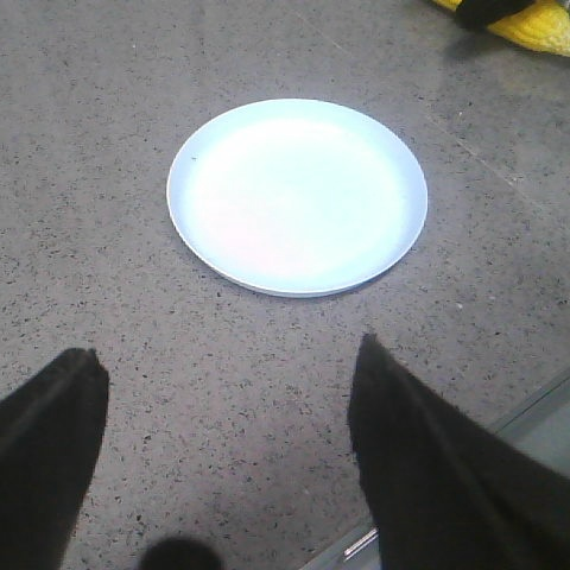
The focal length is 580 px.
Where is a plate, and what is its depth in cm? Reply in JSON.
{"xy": [297, 196], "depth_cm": 42.7}
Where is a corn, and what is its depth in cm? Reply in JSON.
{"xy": [543, 26], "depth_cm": 49.6}
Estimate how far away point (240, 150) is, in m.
0.456
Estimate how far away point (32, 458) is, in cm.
8.7
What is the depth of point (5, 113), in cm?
49.7
